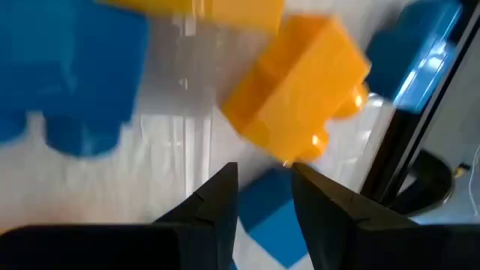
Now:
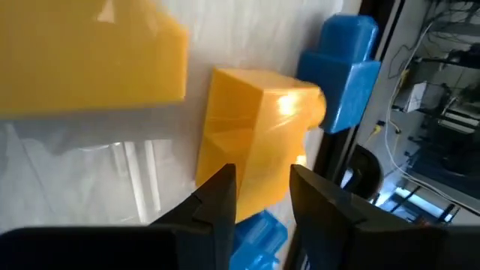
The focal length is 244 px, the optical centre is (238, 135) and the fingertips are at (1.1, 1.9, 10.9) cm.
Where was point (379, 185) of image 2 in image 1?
[447, 193]
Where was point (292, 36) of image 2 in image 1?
[367, 19]
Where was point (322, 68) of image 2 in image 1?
[393, 44]
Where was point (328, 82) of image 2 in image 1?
[394, 58]
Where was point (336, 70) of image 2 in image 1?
[407, 43]
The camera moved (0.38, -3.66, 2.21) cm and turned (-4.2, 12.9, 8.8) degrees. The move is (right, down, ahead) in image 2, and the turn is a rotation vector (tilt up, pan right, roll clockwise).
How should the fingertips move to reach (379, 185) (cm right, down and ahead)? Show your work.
In image 1: (447, 193)
Lens distortion: small
Without the rotation = (447, 193) rotated by (4.2, -12.9, -8.8) degrees = (369, 144)
Shift in y = 144 - 185 = -41 px
Pixels from centre = 144 - 135 = 9 px
Depth = (focal length * move down - pixels from centre * move ahead) / shift = (244 * (-3.66) - 9 * 2.21) / (-41) = (-893.04 - 19.89) / (-41) = -912.93 / (-41) = 22.3 cm
Right of the camera = (x - centre x) * depth / focal length = (379 - 238) * 22.3 / 244 = 12.9 cm
Down from the camera = (y - centre y) * depth / focal length = (185 - 135) * 22.3 / 244 = 4.6 cm
Offset = (right, down, depth) - fingertips = (12.9, 4.6, 22.3) - (1.1, 1.9, 10.9) = (11.8, 2.7, 11.4) cm
If I closed now, would that point be between the fingertips? no
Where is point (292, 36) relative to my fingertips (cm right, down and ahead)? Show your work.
In image 1: (367, 19)
Lens distortion: small
Without the rotation = (367, 19) rotated by (4.2, -12.9, -8.8) degrees = (288, -7)
Shift in y = -7 - 36 = -43 px
Pixels from centre = -7 - 135 = -142 px
Depth = (focal length * move down - pixels from centre * move ahead) / shift = (244 * (-3.66) - (-142) * 2.21) / (-43) = (-893.04 - (-313.82)) / (-43) = -579.22 / (-43) = 13.5 cm
Right of the camera = (x - centre x) * depth / focal length = (292 - 238) * 13.5 / 244 = 3.0 cm
Down from the camera = (y - centre y) * depth / focal length = (36 - 135) * 13.5 / 244 = -5.5 cm
Offset = (right, down, depth) - fingertips = (3.0, -5.5, 13.5) - (1.1, 1.9, 10.9) = (1.9, -7.4, 2.6) cm
If I closed now, would that point be between the fingertips? no
